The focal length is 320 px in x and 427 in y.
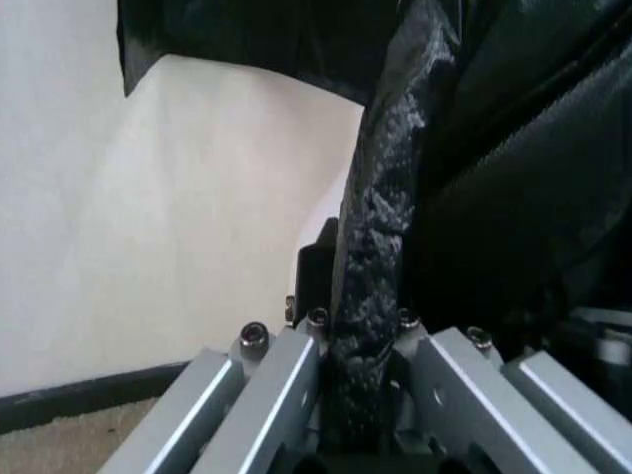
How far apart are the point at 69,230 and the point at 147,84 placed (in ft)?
0.526

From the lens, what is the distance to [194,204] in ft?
1.327

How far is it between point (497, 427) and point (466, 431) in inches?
0.40

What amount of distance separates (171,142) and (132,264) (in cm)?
13.9

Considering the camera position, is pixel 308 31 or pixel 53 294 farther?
pixel 53 294

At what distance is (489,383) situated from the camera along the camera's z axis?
70 millimetres

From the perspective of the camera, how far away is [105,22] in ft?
0.943

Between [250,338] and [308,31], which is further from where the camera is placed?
[308,31]

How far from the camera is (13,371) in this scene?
16.77 inches

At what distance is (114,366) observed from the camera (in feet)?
1.571

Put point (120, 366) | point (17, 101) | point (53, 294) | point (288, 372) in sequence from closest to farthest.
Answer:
1. point (288, 372)
2. point (17, 101)
3. point (53, 294)
4. point (120, 366)

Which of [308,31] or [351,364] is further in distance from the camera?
[308,31]

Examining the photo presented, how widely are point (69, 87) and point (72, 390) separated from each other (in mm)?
347

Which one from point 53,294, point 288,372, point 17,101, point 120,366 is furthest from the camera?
point 120,366

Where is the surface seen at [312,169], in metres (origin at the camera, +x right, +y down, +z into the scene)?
(-0.005, -0.067, 0.431)

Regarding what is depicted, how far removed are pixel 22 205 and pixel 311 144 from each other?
32.0 centimetres

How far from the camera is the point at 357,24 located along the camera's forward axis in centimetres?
30.2

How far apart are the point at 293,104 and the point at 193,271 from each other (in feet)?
0.720

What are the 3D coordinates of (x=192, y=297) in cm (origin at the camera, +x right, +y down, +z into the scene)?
(-17.9, 6.6, 46.6)

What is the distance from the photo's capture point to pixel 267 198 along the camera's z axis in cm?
43.2

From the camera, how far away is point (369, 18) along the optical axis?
29.8 cm

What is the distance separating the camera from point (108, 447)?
46.3 cm

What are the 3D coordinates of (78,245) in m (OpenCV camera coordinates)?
(-0.280, 0.008, 0.377)
